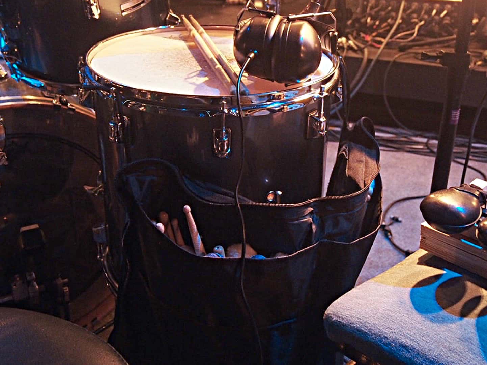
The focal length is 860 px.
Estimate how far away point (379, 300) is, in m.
1.18
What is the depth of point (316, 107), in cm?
133.8
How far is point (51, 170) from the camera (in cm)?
154.7
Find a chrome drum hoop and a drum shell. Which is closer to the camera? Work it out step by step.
Chrome drum hoop: at (205, 101), depth ≈ 124.7 cm
Drum shell: at (68, 22), depth ≈ 151.8 cm
Compare the depths: 124.7 < 151.8
Answer: chrome drum hoop
